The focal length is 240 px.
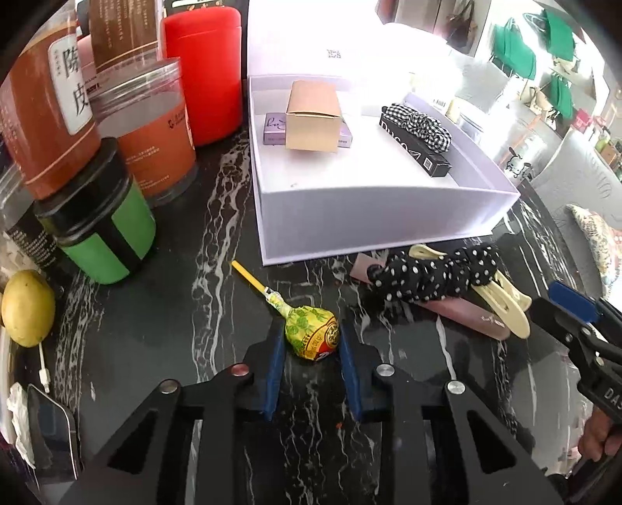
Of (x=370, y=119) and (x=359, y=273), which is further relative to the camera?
(x=370, y=119)

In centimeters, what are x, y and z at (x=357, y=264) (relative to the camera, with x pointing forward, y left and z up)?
(14.1, -2.9, -0.1)

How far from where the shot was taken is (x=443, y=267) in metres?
0.115

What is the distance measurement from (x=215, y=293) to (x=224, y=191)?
9.0cm

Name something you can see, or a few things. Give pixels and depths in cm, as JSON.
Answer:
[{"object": "long black box", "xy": [416, 150], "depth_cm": 22.5}, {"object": "lollipop", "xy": [311, 337], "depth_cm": 10.4}, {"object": "checked scrunchie", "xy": [424, 122], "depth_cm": 20.7}, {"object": "polka-dot scrunchie", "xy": [439, 272], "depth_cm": 11.3}, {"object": "small purple box", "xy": [274, 128], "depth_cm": 20.6}, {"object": "pink flat case", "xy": [470, 319], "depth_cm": 13.0}]

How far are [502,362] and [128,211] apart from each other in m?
0.274

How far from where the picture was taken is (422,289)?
0.114m

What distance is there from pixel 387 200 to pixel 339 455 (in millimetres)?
139

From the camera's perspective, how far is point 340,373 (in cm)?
11.8

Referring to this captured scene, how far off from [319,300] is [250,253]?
5.4cm

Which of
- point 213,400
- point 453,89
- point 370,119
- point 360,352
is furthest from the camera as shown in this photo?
point 453,89

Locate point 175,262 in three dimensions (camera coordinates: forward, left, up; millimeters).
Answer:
(143, 90, 1)

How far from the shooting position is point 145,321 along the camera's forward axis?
0.119m

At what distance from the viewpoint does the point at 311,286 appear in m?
0.144

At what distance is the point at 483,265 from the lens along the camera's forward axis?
0.120 meters

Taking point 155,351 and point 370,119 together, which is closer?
point 155,351

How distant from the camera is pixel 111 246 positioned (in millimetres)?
105

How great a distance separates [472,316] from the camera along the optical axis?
0.130m
